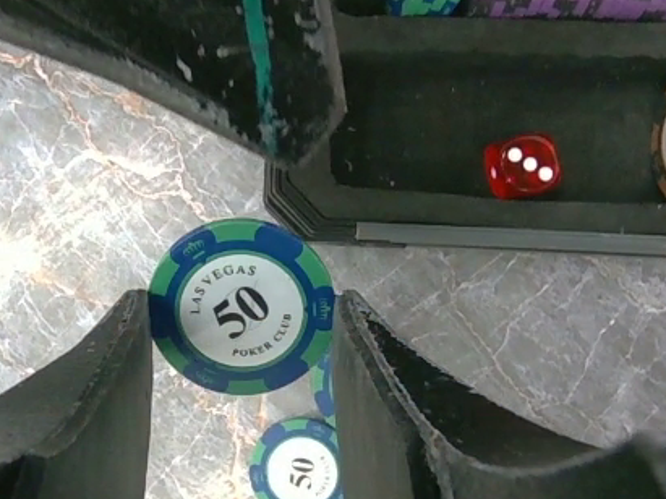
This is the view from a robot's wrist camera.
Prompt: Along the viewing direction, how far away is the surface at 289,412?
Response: Approx. 27.0 cm

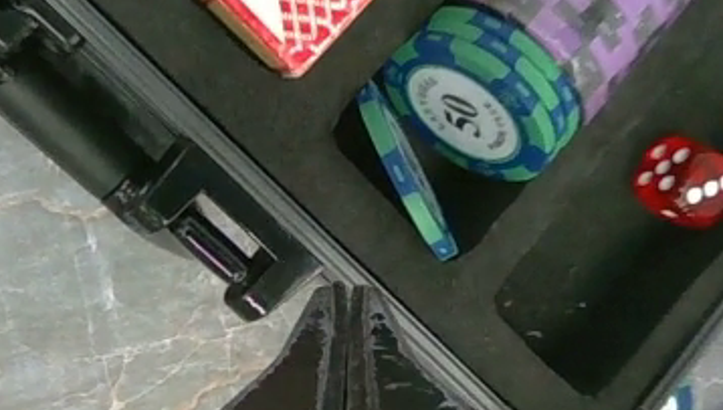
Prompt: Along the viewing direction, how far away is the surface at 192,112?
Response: Approx. 15.9 cm

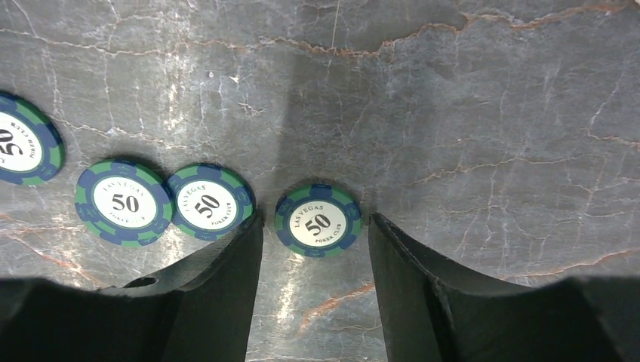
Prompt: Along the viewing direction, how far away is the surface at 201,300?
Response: Approx. 7.2 cm

